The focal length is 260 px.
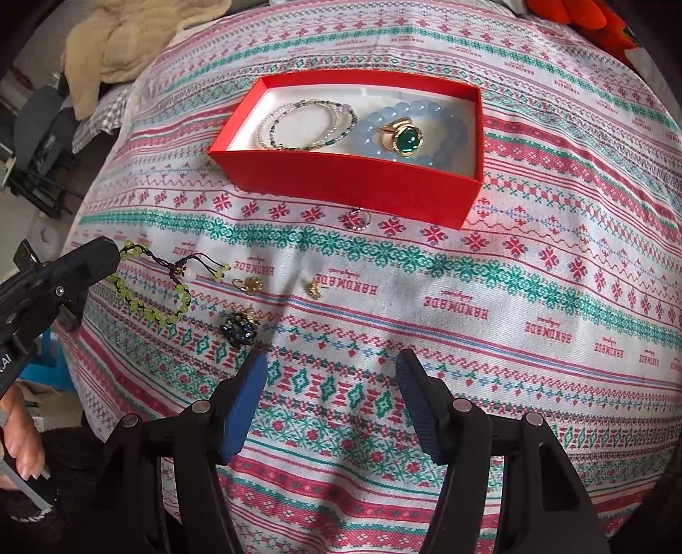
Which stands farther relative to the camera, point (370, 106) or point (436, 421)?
point (370, 106)

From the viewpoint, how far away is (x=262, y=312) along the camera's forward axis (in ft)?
0.574

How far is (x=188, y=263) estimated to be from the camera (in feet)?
0.636

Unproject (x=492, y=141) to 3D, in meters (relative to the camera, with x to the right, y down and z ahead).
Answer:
(0.135, -0.125, 0.167)

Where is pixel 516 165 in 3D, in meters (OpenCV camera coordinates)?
(0.150, -0.100, 0.159)

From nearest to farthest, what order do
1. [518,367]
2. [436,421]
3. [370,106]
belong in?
[436,421]
[518,367]
[370,106]

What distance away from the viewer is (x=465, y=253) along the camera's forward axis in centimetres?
15.1

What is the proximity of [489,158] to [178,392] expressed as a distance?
1.014ft

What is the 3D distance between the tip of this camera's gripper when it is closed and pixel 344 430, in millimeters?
53

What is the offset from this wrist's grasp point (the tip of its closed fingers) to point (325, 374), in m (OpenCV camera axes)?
(-0.006, 0.018, 0.027)

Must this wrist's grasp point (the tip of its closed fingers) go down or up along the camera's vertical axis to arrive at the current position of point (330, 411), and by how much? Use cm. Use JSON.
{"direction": "down", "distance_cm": 3.9}

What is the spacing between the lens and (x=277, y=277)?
0.177m

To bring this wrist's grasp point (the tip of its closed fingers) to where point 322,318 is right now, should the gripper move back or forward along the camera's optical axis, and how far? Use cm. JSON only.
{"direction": "forward", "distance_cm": 3.6}

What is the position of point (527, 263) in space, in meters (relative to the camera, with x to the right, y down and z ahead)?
(0.126, -0.016, 0.135)

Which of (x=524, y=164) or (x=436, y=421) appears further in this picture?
(x=524, y=164)

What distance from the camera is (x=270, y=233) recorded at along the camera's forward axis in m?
0.183

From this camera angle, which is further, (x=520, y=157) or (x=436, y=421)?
(x=520, y=157)

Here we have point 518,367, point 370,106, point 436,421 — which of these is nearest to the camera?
point 436,421

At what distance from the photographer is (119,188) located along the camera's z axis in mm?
249

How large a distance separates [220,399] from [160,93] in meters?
0.606

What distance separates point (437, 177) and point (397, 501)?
182 millimetres

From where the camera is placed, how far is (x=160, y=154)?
24.0 cm

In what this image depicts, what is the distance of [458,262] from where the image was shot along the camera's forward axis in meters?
0.149

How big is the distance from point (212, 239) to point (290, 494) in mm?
199

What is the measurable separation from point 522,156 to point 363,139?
0.462ft

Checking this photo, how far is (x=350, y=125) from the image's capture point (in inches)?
5.95

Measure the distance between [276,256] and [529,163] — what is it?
0.220 meters
